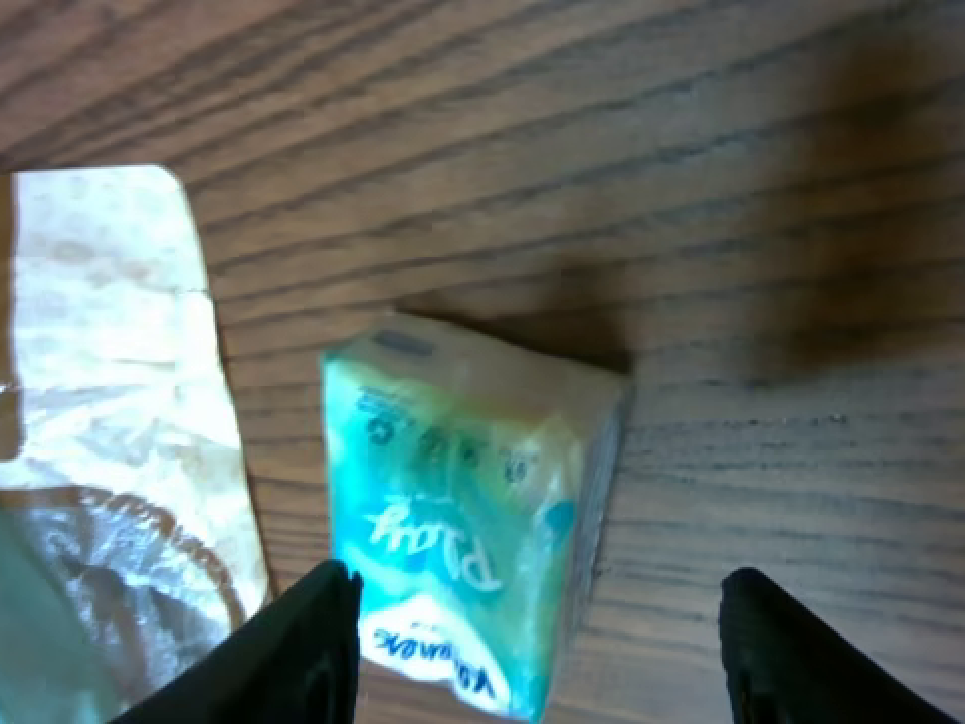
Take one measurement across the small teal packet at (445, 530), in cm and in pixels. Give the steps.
Physical size: about 6.2 cm
Opposite edges: (417, 679), (483, 337)
Size in pixels = sqrt((483 - 417)^2 + (679 - 337)^2) = 348 px
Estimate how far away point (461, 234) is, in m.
0.123
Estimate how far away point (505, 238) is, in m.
0.120
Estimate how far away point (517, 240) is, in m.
0.120
